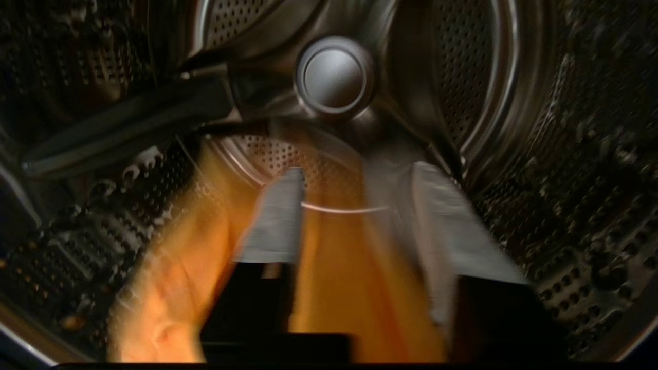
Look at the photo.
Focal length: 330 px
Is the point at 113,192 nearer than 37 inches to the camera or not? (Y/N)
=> Y
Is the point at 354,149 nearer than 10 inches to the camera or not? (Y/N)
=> N
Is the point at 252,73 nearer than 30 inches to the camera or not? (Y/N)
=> Y
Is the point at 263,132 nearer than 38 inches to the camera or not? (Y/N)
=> Y
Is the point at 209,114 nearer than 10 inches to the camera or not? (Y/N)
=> N
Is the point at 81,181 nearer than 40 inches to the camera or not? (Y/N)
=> Y
